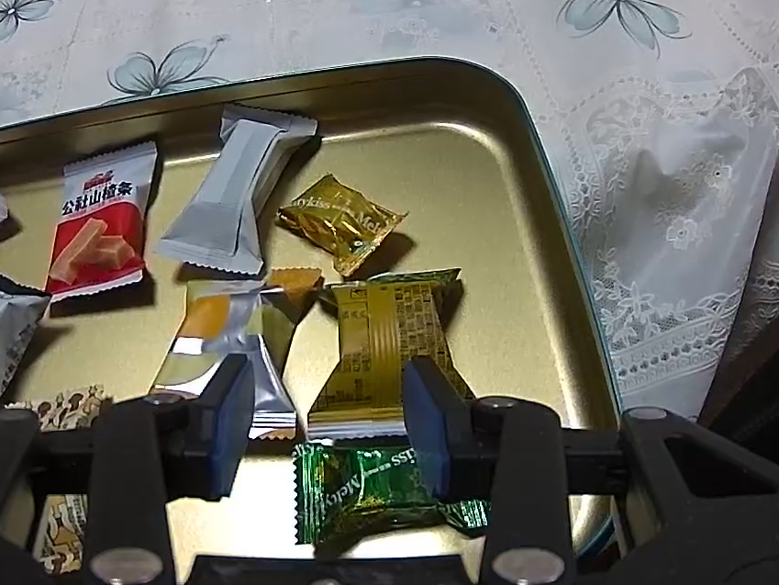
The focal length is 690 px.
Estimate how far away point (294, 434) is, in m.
0.210
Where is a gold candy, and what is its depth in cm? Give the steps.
Location: (332, 216)
Opposite edges: (307, 189), (376, 247)
Span in pixels = sqrt((376 - 307)**2 + (247 - 189)**2) = 90 px
True span ~ 3.6 cm
Depth = focal length * true span / span in pixels = 690 * 3.6 / 90 = 27.6 cm
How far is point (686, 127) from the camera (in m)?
0.280
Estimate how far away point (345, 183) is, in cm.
28.5
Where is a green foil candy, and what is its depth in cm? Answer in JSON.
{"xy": [352, 493], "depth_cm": 18.7}
